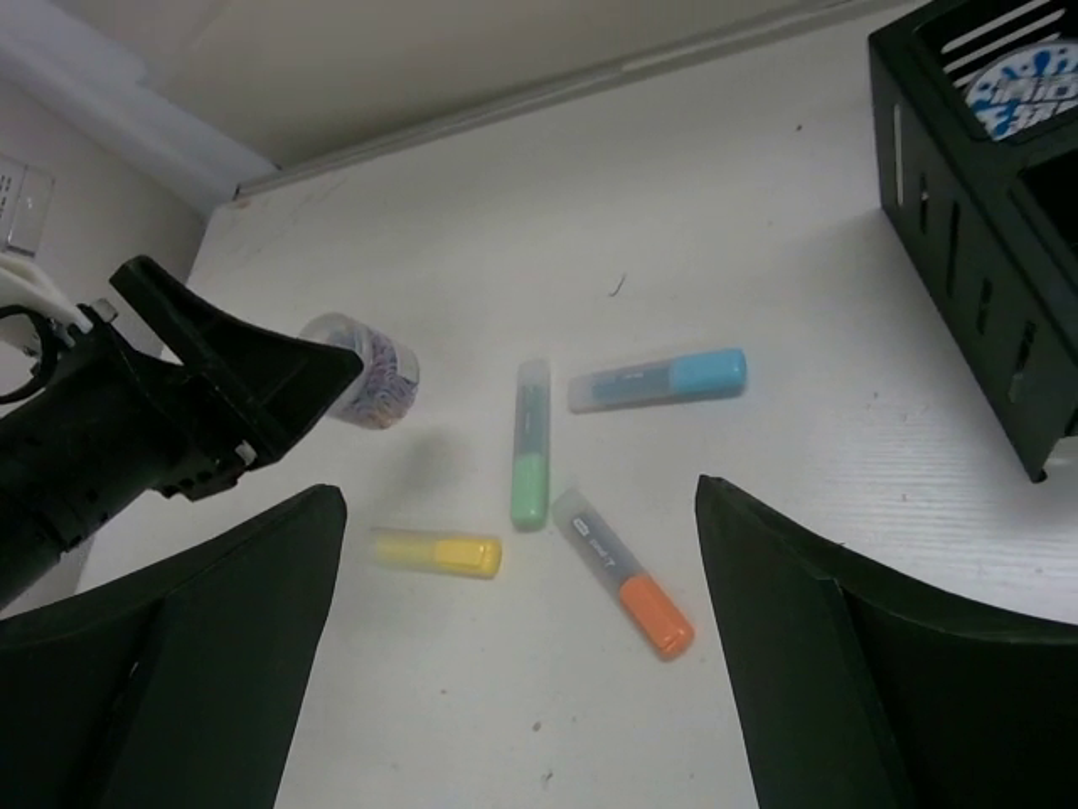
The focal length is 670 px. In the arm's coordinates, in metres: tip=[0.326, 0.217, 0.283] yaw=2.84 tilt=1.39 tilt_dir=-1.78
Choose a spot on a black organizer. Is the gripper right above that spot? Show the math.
Black organizer: pixel (969, 253)
Spot straight below the gripper: (765, 648)
Gap right in the picture ≈ 0.130 m
Gap up in the picture ≈ 0.136 m
Picture right, in the arm's axes = (cos(yaw), sin(yaw)) = (cos(2.84), sin(2.84)) = (-0.955, 0.297)
Picture up, in the arm's axes = (-sin(yaw), cos(yaw)) = (-0.297, -0.955)
Move = gap right · picture right + gap up · picture up = 0.130 · (-0.955, 0.297) + 0.136 · (-0.297, -0.955) = (-0.165, -0.091) m
Goal = tip + move = (0.326, 0.217) + (-0.165, -0.091) = (0.161, 0.126) m
Length of the move = √((-0.165)² + (-0.091)²) = 0.188 m
Lined up (within 0.02 m)? 0.188 ≥ 0.02, so no
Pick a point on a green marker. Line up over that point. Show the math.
Green marker: pixel (531, 455)
Spot straight below the gripper: (765, 648)
Gap right in the picture ≈ -0.126 m
Gap up in the picture ≈ 0.128 m
Picture right, in the arm's axes = (cos(yaw), sin(yaw)) = (cos(2.84), sin(2.84)) = (-0.955, 0.297)
Picture up, in the arm's axes = (-sin(yaw), cos(yaw)) = (-0.297, -0.955)
Move = gap right · picture right + gap up · picture up = -0.126 · (-0.955, 0.297) + 0.128 · (-0.297, -0.955) = (0.082, -0.160) m
Goal = tip + move = (0.326, 0.217) + (0.082, -0.160) = (0.408, 0.057) m
Length of the move = √(0.082² + (-0.160)²) = 0.180 m
Already lined up (within 0.02 m)? 0.180 ≥ 0.02, so no
